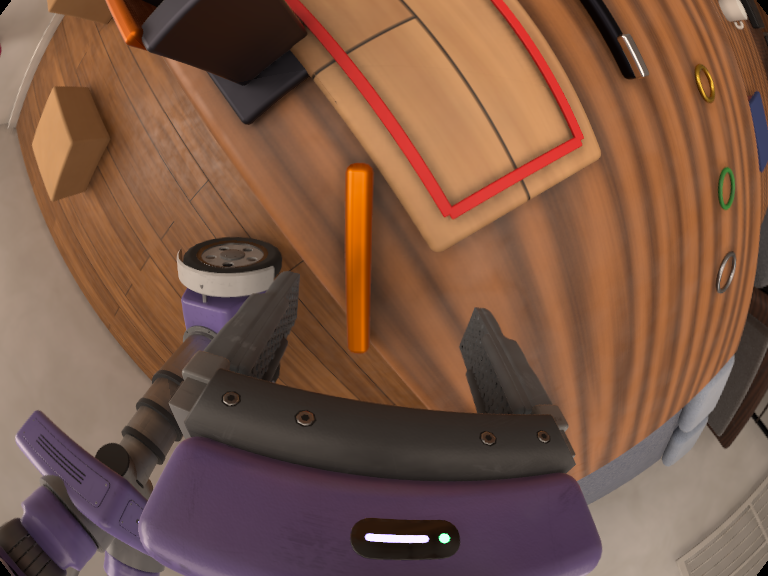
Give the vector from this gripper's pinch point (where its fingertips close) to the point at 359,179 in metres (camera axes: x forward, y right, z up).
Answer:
(-0.006, -0.014, 0.073)

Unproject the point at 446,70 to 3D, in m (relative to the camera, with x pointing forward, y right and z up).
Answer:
(0.120, 0.034, 0.118)

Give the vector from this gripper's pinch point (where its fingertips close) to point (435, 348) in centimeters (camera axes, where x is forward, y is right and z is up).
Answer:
(6.1, 3.9, -3.3)

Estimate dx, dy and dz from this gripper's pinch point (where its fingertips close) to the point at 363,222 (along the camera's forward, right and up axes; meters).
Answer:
(0.005, -0.012, 0.051)

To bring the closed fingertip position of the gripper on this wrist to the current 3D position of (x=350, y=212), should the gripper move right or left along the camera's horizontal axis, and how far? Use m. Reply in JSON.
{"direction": "left", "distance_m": 0.019}

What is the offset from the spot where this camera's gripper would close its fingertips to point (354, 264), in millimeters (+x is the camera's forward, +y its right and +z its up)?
(15, -18, 28)

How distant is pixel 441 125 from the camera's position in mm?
135

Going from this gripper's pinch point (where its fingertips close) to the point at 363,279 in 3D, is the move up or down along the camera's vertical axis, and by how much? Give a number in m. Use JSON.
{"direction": "up", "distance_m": 0.019}

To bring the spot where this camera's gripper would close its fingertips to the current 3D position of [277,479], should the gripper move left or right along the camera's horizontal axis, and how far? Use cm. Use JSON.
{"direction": "left", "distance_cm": 1.9}

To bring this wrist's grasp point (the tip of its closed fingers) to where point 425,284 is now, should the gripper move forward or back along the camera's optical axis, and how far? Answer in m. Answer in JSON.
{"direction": "forward", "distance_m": 0.038}

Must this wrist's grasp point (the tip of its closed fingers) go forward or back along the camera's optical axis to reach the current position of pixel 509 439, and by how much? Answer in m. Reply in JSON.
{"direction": "back", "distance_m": 0.094}

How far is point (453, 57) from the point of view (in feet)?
0.38

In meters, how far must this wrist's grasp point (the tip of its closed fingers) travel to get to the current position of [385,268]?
0.04

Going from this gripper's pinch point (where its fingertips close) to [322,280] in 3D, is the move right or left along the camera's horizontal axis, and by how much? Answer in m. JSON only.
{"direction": "left", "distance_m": 0.043}

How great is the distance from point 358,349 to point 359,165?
4.77 inches

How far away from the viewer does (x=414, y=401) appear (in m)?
1.32

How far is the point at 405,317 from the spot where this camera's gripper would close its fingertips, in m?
0.05

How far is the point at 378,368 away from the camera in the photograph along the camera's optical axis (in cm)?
122.4
